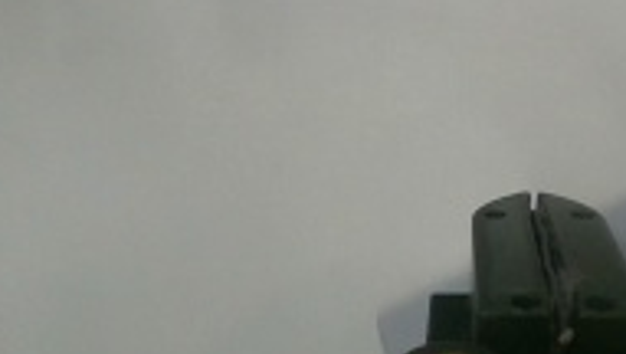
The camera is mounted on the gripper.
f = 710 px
Operator: Compute the norm of the vector from the spot at pixel <483, 165> to the spot at pixel <499, 339>. Use cm. Number only.
Robot: 9.1
Operator: Compute the norm of the vector from the spot at pixel <198, 191> to the spot at pixel <86, 322>. Use cm. Number only.
Robot: 4.1
Operator: Compute the norm of the vector from the spot at pixel <611, 280> to the spot at pixel <86, 208>. Use cm. Number only.
Robot: 15.0
